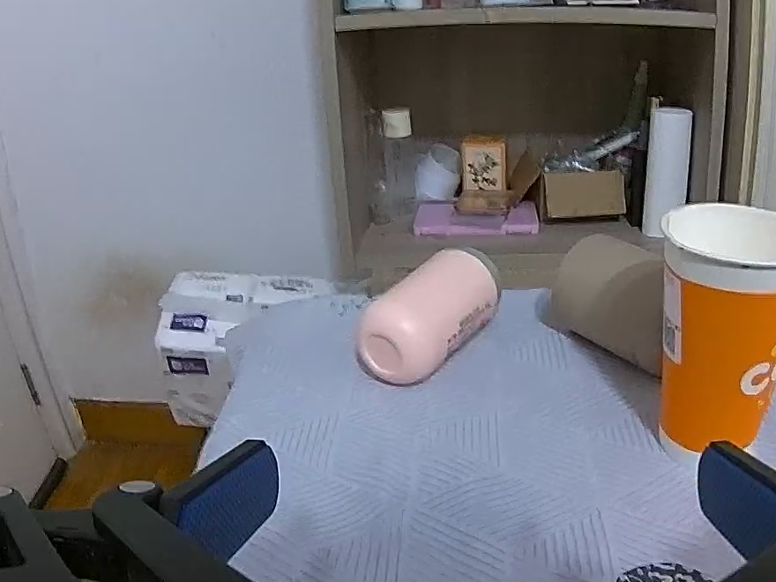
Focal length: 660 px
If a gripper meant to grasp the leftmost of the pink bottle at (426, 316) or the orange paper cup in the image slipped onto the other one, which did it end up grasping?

the orange paper cup

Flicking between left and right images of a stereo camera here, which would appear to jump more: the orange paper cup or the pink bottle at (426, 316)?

the orange paper cup

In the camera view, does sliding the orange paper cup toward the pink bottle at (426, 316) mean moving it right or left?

left

